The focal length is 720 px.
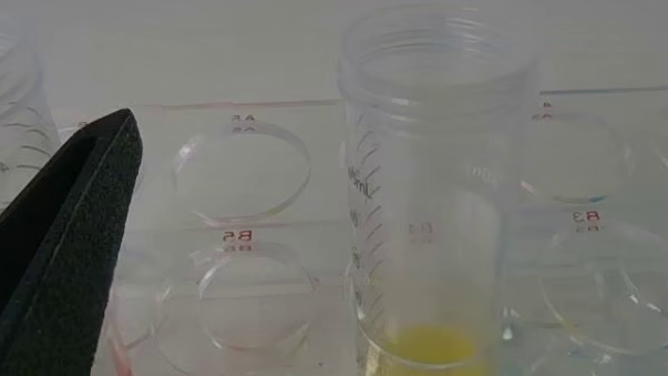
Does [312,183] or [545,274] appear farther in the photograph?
[312,183]

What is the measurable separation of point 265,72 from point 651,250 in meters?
0.165

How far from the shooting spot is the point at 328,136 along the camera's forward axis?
274 mm

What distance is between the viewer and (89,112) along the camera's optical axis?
0.926 feet

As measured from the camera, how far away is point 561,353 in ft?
0.678

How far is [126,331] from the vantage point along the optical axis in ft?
0.709

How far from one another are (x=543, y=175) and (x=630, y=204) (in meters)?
0.032

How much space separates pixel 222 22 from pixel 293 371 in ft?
0.584

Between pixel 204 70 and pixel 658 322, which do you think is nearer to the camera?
pixel 658 322

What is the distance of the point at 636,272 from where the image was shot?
22.7cm

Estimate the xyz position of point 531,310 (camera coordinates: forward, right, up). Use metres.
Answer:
(0.217, 0.060, -0.037)

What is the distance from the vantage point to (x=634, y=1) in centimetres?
33.2

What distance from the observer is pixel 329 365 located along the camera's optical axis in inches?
8.15

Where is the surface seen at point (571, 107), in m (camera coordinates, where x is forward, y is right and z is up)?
(0.282, 0.096, 0.033)

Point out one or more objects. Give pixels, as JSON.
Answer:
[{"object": "yellow tube", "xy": [425, 285]}]

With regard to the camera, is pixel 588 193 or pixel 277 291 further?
pixel 588 193

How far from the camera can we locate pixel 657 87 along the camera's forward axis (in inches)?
11.42

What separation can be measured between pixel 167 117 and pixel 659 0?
0.236 m
